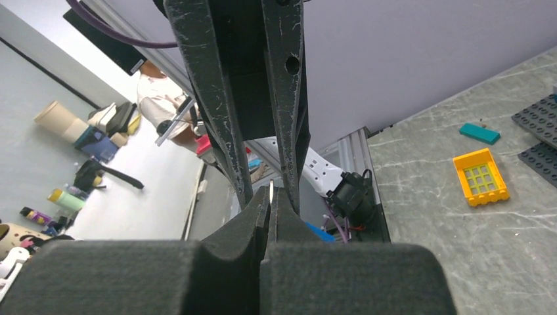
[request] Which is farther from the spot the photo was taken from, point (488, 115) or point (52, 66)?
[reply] point (52, 66)
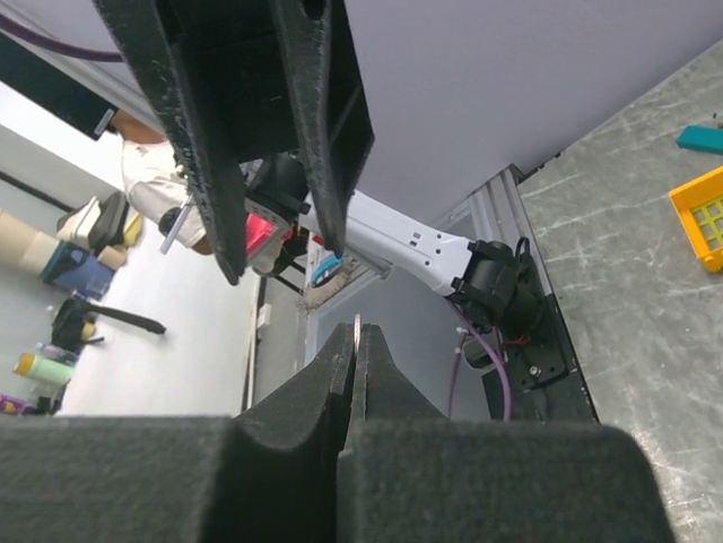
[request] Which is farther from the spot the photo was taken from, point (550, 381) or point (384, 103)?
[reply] point (384, 103)
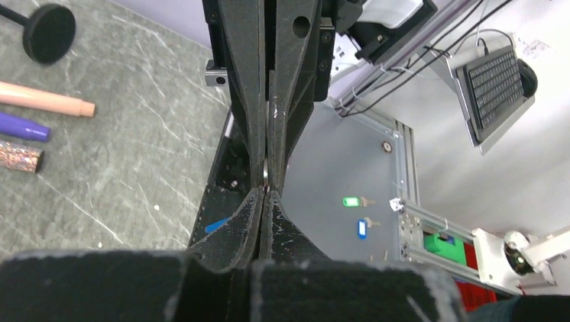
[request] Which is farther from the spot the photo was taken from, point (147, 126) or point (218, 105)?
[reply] point (218, 105)
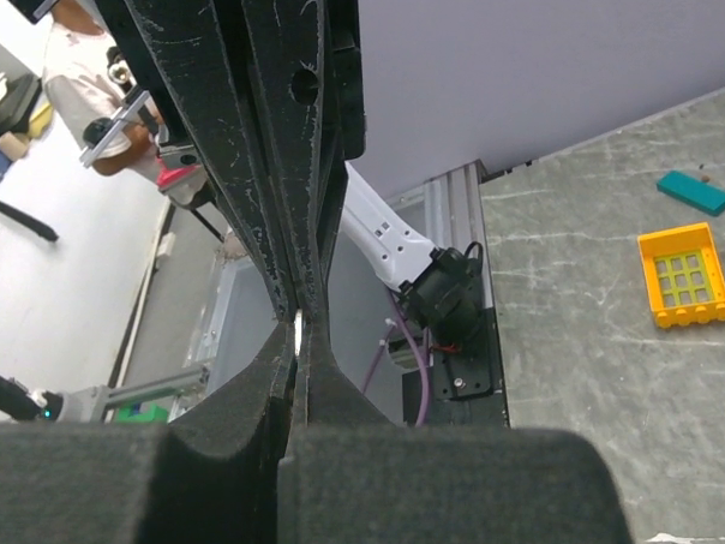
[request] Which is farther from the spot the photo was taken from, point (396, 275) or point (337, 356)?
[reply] point (337, 356)
